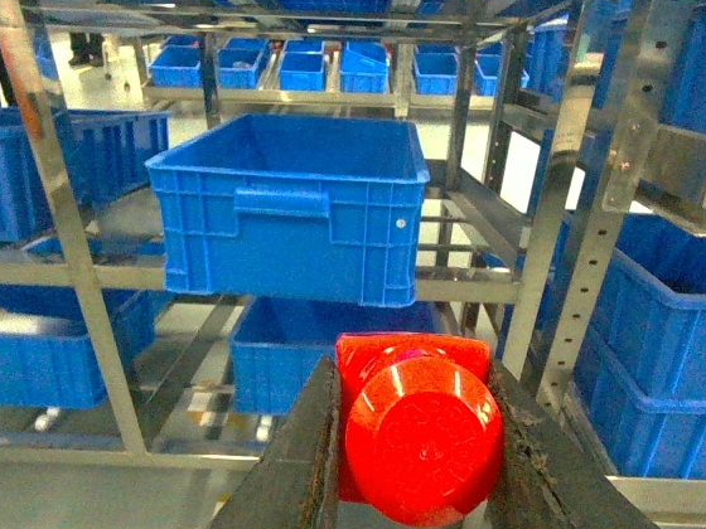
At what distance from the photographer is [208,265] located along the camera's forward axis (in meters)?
0.609

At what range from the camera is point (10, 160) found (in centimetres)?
74.6

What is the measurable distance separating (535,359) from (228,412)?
2.688 ft

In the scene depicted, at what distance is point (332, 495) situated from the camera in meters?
0.065

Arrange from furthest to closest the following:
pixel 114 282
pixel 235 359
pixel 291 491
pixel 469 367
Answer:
1. pixel 235 359
2. pixel 114 282
3. pixel 469 367
4. pixel 291 491

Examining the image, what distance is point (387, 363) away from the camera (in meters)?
0.094

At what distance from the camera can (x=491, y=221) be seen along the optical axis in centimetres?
104.4

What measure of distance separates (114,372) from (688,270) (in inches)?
47.27

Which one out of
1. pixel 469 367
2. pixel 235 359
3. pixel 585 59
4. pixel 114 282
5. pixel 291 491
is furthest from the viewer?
pixel 235 359

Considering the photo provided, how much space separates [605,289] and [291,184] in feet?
2.010

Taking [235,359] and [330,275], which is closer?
[330,275]

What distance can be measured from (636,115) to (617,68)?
0.064 m

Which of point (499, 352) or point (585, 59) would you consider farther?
point (499, 352)

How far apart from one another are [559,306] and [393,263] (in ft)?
1.161

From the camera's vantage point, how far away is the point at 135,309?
1.077 m

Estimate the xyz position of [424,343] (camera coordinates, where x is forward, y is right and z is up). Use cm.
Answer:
(9.6, 1.3, -1.5)

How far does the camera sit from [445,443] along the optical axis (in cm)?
7.7

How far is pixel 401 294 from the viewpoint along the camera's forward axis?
0.619 metres

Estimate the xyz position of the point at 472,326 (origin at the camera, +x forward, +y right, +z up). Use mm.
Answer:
(1544, 362, -193)

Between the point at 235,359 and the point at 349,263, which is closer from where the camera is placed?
the point at 349,263

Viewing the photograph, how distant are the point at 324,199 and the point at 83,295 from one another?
44.1 cm

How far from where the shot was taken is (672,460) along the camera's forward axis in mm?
798

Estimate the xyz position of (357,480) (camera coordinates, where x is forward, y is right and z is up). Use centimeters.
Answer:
(7.8, 0.1, -3.4)
